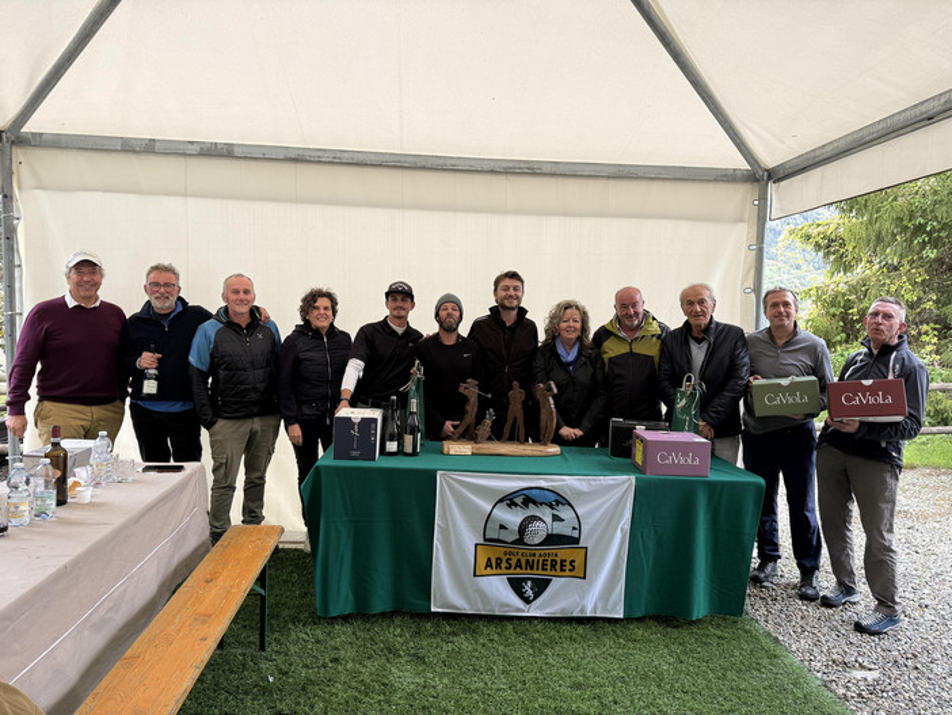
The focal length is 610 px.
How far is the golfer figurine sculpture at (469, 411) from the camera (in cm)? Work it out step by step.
Opposite edges: (470, 379), (461, 439)
Real span ~ 31.3 cm
Span in pixels = sqrt((470 - 461)**2 + (439 - 379)**2) = 61 px
Distance from the camera = focal length * real span / span in pixels = 610 * 31.3 / 61 = 313.0 cm
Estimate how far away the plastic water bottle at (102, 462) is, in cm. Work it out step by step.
Opposite edges: (101, 431), (102, 485)
Real span ~ 21.3 cm
Span in pixels = sqrt((102 - 101)**2 + (485 - 431)**2) = 54 px
Distance from the camera = focal length * real span / span in pixels = 610 * 21.3 / 54 = 240.6 cm
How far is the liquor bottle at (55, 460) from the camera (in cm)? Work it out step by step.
Opposite edges: (50, 429), (67, 501)
Real span ~ 25.4 cm
Span in pixels = sqrt((67 - 50)**2 + (501 - 429)**2) = 74 px
Distance from the camera = focal length * real span / span in pixels = 610 * 25.4 / 74 = 209.4 cm
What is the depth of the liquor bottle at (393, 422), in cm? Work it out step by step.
Opposite edges: (392, 395), (392, 455)
Real span ~ 28.5 cm
Span in pixels = 455 - 395 = 60 px
Distance from the camera = focal length * real span / span in pixels = 610 * 28.5 / 60 = 289.8 cm
